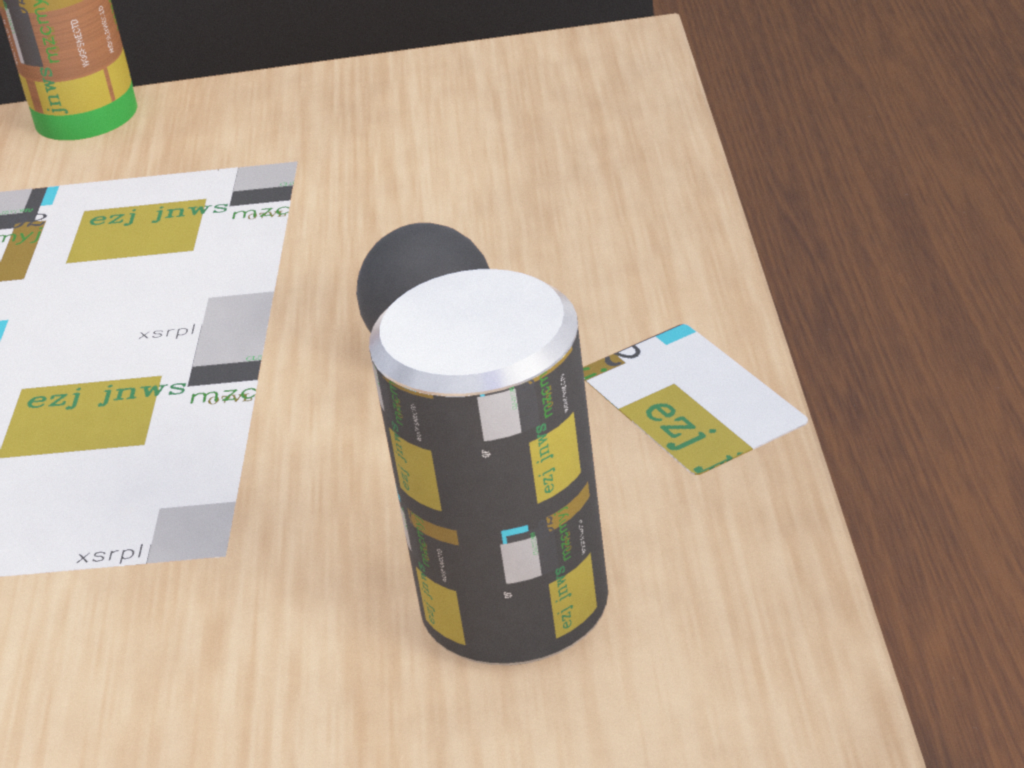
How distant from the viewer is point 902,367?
1.99 meters

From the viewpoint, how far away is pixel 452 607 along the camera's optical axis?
62.7cm

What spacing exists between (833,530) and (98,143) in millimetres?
485

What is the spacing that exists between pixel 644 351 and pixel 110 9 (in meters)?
0.37

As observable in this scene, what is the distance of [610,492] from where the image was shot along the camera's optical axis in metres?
0.71

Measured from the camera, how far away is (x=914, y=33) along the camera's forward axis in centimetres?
260.2

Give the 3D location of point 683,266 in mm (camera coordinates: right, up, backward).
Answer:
(75, 51, -828)

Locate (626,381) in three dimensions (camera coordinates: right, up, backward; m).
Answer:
(0.046, 0.001, -0.763)

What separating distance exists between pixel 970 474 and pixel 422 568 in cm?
130.4

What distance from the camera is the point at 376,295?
0.76 meters

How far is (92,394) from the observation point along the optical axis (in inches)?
31.49

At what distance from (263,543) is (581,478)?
15.4 cm

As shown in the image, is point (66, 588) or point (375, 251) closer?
point (66, 588)

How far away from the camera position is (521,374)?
57.1 cm

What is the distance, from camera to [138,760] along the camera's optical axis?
0.62m

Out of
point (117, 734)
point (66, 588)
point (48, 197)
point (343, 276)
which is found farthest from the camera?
point (48, 197)

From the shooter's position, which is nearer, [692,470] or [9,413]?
[692,470]
